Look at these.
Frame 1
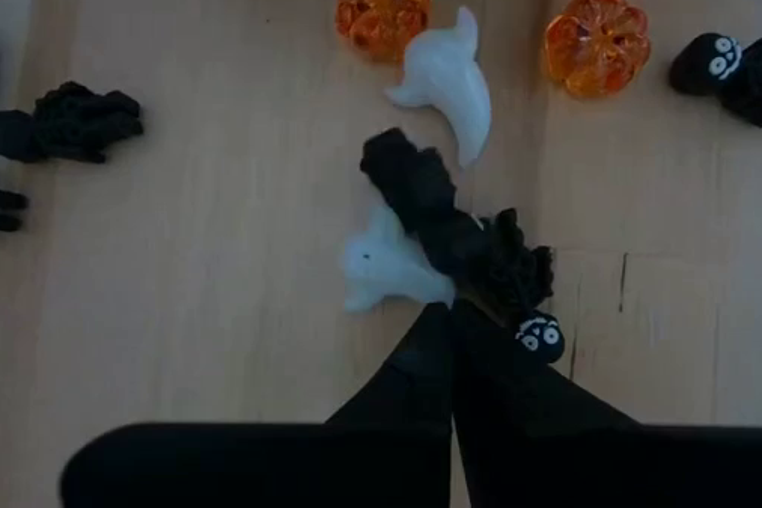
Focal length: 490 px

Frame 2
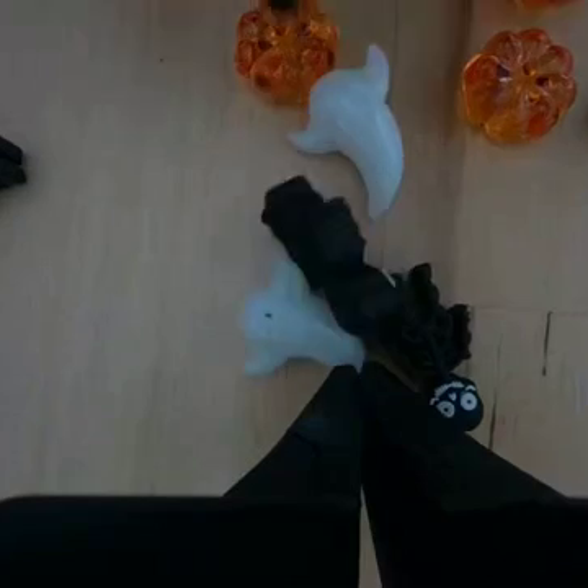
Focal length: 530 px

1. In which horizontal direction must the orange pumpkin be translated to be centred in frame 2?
left
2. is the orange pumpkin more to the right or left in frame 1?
right
